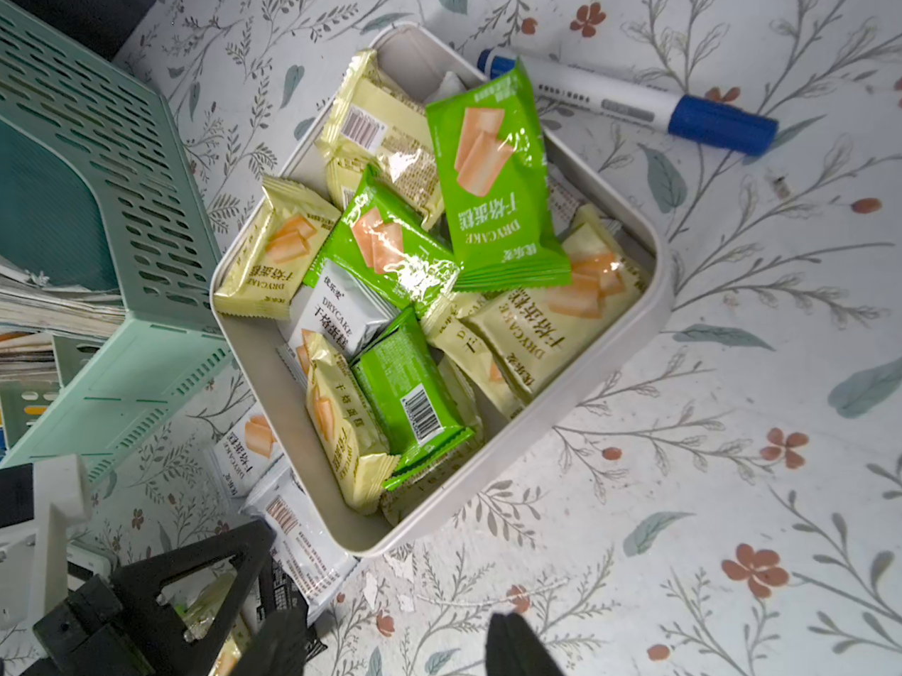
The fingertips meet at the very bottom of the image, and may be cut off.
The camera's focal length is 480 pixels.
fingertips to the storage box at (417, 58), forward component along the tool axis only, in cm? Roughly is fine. approximately 23 centimeters
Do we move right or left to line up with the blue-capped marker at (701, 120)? right
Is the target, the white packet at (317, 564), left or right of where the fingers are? left
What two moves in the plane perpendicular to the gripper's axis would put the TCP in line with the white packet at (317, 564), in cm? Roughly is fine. left 5 centimeters / down 13 centimeters
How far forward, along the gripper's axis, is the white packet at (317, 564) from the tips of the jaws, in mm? approximately 139 millimeters
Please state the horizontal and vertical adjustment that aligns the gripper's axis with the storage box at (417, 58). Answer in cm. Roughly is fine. right 1 centimeter / up 11 centimeters
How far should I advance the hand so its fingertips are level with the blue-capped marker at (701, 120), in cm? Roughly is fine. approximately 16 centimeters
